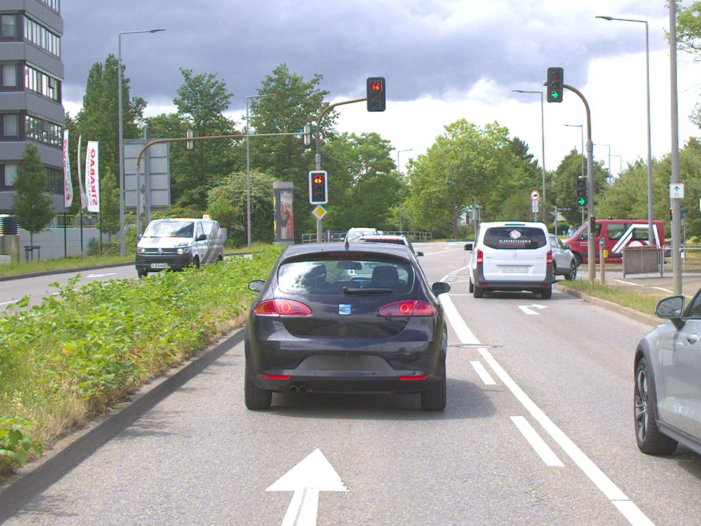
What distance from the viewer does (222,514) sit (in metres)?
8.99

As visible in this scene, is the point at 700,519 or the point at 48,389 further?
the point at 48,389

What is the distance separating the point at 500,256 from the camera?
38768mm

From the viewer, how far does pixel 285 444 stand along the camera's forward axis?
12.0 meters

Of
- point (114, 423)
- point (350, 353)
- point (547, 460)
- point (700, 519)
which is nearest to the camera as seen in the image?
point (700, 519)

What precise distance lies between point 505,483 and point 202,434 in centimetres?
319

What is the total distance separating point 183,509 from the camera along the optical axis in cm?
913

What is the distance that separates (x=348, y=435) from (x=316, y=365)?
0.74 metres

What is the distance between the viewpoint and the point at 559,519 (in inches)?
352

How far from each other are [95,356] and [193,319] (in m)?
4.16

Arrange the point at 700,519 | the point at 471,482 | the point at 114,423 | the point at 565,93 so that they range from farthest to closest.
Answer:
1. the point at 565,93
2. the point at 114,423
3. the point at 471,482
4. the point at 700,519

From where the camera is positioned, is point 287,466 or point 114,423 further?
point 114,423

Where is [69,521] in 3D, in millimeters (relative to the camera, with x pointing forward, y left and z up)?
(8729, 1484, -1359)

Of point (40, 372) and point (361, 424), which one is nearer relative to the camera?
point (40, 372)

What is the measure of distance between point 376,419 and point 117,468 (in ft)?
11.2

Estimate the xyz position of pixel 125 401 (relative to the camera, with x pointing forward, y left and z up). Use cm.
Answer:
(1294, 177, -108)

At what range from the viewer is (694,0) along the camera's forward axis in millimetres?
38779

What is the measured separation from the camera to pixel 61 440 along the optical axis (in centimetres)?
1066

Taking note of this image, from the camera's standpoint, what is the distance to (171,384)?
1512cm

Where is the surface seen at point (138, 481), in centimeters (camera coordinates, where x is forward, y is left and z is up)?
(1014, 130, -133)

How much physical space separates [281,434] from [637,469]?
305 cm

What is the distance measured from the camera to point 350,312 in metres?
13.2

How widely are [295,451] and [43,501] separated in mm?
2635
